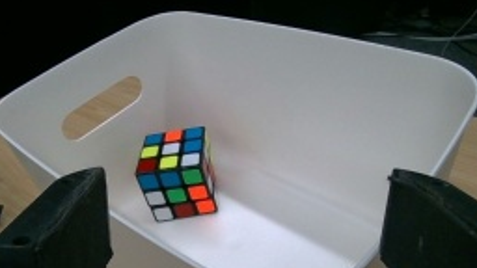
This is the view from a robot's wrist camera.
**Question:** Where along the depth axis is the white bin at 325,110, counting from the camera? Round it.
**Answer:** 30 cm

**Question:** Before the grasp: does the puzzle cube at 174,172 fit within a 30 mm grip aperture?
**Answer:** No

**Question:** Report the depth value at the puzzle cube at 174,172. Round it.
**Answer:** 33 cm

